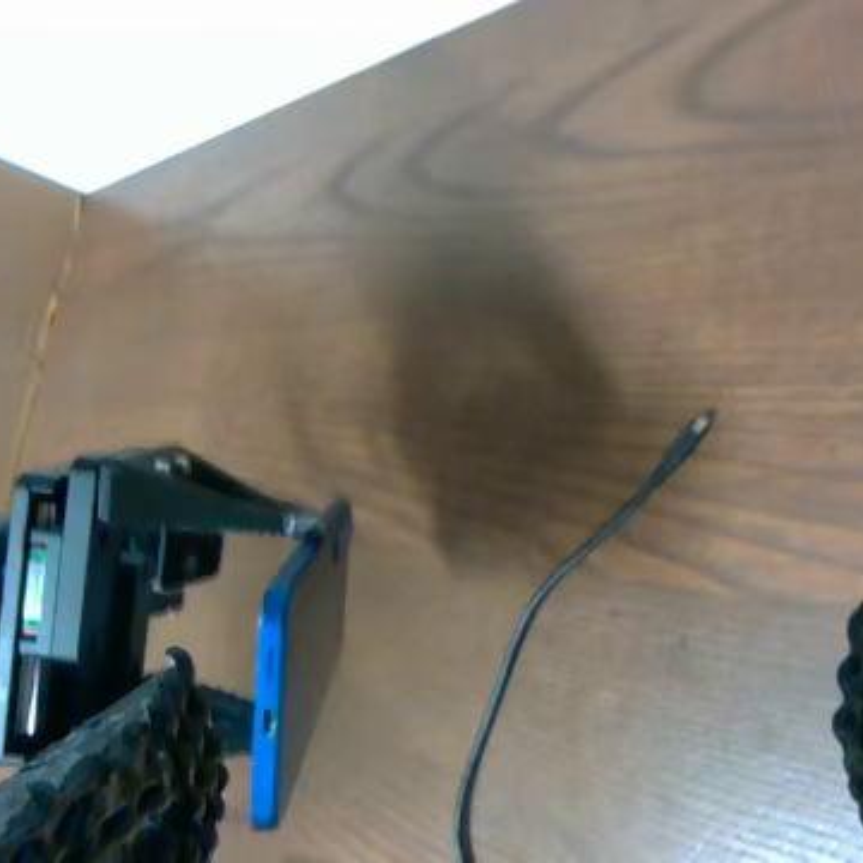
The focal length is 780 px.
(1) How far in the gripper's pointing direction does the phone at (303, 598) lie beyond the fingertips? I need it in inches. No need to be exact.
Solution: Close to 5in.
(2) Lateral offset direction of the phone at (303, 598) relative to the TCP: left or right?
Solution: Left for the phone at (303, 598).
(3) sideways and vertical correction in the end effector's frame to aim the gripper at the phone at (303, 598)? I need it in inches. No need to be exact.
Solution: Move the gripper 3in to the left and 3in down.
